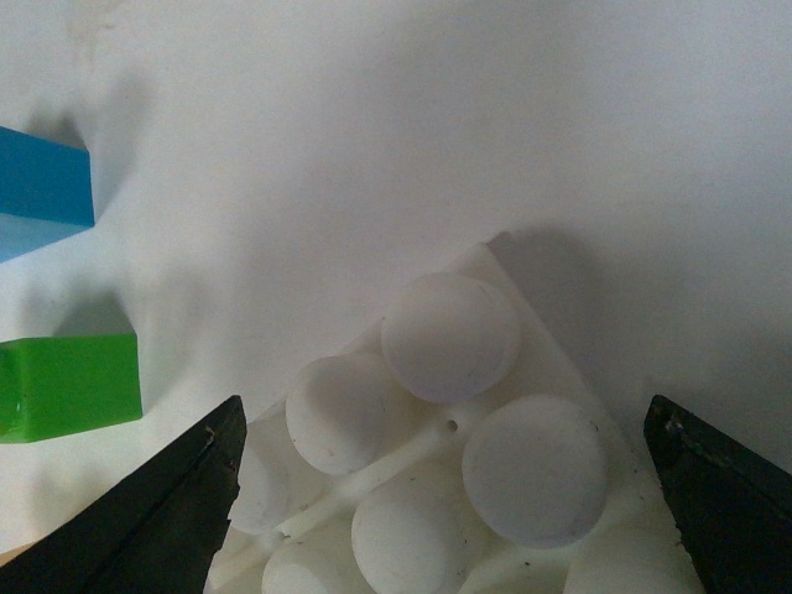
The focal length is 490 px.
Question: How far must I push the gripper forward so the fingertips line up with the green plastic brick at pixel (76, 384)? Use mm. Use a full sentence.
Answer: Measured along the approach axis, the fingertips are short of the green plastic brick at pixel (76, 384) by 64 mm.

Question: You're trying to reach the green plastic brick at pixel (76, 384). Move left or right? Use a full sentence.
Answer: For alignment with the green plastic brick at pixel (76, 384), the direction of travel is left.

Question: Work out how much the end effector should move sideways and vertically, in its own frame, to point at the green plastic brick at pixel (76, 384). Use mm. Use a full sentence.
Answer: Aligning the claw with the green plastic brick at pixel (76, 384) in the gripper's own frame takes 126 mm left and 46 mm down.

